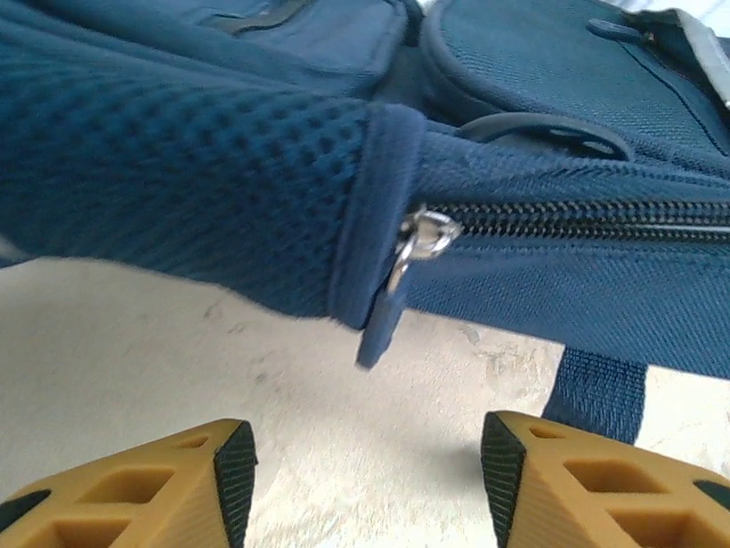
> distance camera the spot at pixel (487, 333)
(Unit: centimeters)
The distance between the lens and the spot at pixel (487, 333) is 26.4 centimetres.
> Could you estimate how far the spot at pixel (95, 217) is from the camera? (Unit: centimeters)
In this image, the depth of the spot at pixel (95, 217) is roughly 8.4 centimetres.
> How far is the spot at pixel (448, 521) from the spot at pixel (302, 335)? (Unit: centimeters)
The real-world distance between the spot at pixel (448, 521) and the spot at pixel (302, 335) is approximately 10.8 centimetres.
